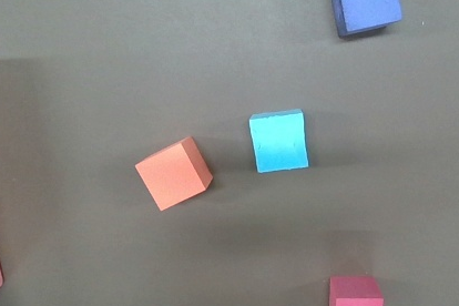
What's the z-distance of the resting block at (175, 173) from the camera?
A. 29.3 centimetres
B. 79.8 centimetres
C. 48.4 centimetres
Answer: C.
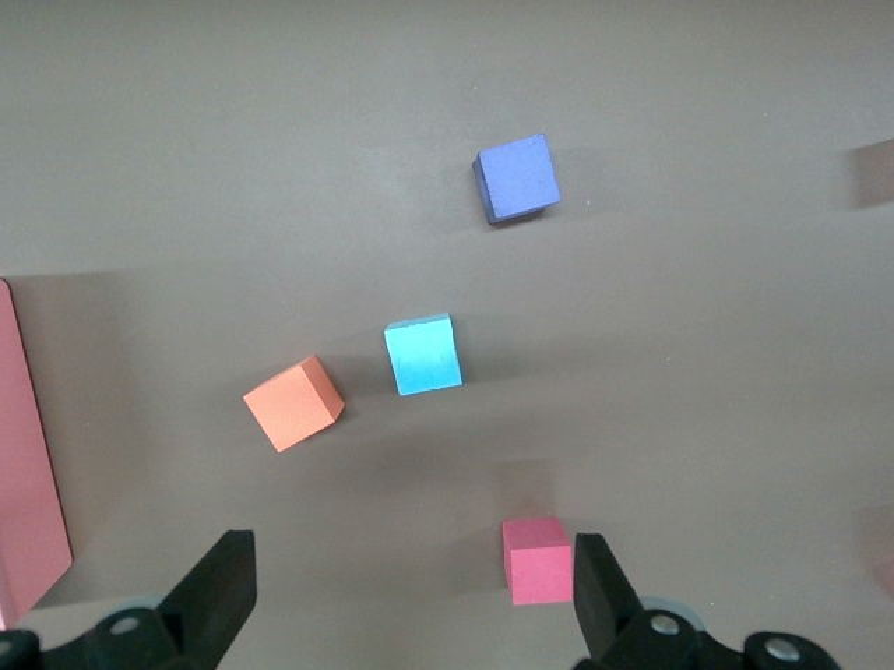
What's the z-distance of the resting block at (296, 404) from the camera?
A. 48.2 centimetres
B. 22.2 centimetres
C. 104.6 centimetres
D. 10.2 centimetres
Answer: A.
